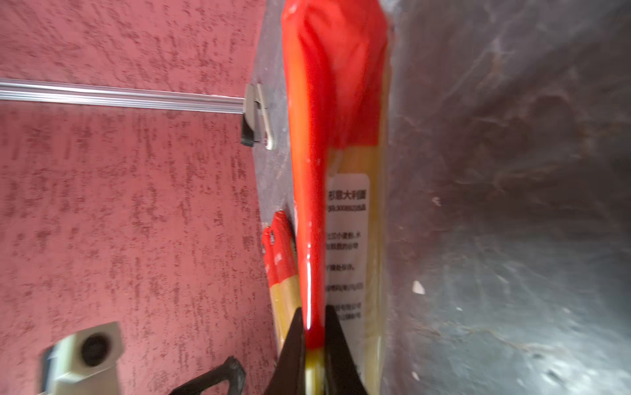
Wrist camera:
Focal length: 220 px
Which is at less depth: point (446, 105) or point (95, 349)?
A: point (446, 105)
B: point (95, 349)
A
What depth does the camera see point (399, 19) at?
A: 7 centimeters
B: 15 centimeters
B
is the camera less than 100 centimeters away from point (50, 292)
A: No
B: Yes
B
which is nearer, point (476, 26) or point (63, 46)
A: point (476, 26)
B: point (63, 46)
A
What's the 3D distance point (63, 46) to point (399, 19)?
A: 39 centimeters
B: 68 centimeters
B
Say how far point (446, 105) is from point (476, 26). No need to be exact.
4 centimeters.
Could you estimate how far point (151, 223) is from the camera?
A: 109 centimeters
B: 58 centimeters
B
